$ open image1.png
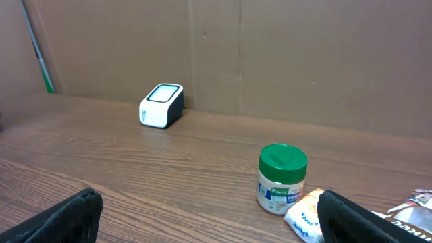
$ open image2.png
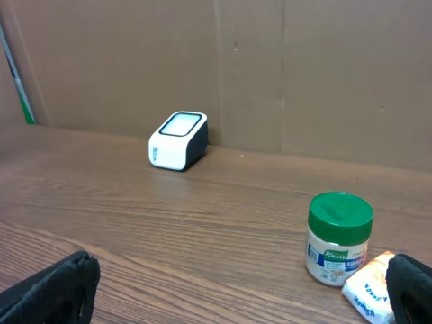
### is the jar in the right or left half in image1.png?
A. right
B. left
A

